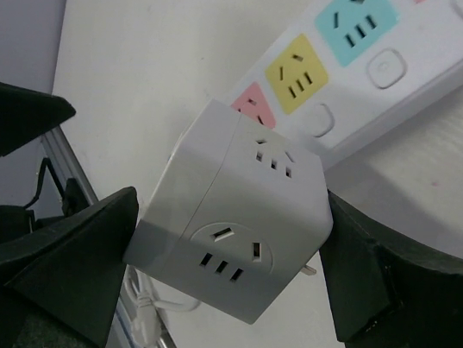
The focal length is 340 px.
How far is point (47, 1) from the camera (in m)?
0.567
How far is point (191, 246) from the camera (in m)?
0.121
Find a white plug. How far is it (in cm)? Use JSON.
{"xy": [236, 218], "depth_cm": 11.5}
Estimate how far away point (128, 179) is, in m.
0.415
